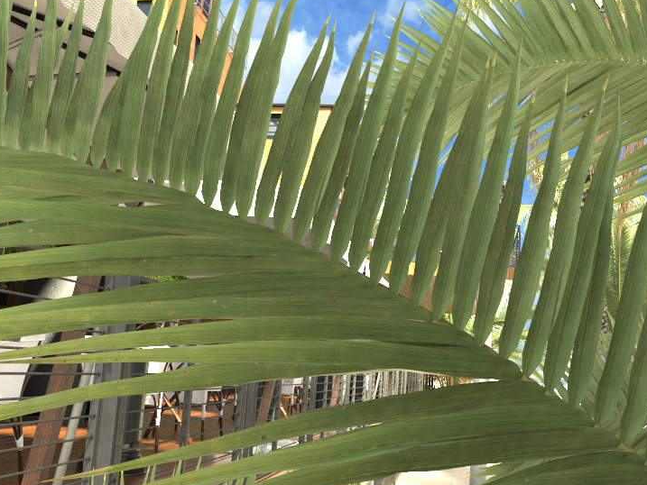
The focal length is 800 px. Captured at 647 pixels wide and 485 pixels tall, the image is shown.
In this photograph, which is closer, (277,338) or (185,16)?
(277,338)

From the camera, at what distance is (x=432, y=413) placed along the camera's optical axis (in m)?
0.43

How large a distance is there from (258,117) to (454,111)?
3.71ft

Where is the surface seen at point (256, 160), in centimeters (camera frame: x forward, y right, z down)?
(66, -5, -7)

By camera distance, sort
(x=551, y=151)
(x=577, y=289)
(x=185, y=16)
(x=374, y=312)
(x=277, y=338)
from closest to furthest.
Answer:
(x=277, y=338) < (x=374, y=312) < (x=577, y=289) < (x=551, y=151) < (x=185, y=16)

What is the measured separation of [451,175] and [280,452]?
37 centimetres

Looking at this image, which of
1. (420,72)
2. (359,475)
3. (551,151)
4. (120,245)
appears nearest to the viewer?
(359,475)

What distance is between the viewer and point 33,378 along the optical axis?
7.35 metres

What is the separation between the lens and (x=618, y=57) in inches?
56.4

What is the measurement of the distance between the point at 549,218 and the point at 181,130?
1.04 ft

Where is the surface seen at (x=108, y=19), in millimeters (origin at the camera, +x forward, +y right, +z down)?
(845, -228, -237)

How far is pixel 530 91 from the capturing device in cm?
158

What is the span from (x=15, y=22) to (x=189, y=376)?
371 centimetres

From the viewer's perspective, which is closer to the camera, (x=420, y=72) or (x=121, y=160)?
(x=121, y=160)

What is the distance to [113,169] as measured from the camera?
2.28ft

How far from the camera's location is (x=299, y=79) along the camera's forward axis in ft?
2.44

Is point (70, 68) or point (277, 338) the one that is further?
point (70, 68)

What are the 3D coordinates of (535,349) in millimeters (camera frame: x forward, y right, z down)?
(530, 140, 71)

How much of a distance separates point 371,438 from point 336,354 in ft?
0.18

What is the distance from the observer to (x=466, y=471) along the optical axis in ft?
67.9

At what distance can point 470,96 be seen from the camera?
1755 millimetres

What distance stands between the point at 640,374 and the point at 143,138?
44 centimetres

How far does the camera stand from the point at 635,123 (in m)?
1.30
